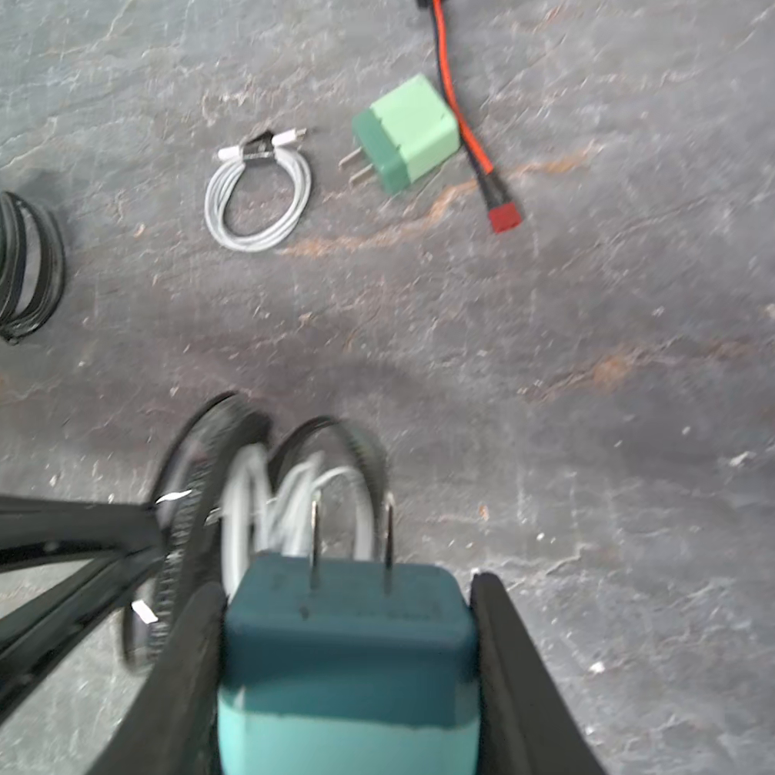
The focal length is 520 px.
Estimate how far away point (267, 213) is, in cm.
31.9
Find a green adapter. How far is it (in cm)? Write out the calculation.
Position in the image: (406, 130)
Edge pixels: (370, 104), (422, 175)
Span in the image = sqrt((422 - 370)**2 + (175 - 104)**2) = 88 px
Real span ~ 4.5 cm
Distance from the camera = focal length * real span / span in the image = 520 * 4.5 / 88 = 26.6 cm
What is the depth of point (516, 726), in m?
0.07
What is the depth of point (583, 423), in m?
0.23
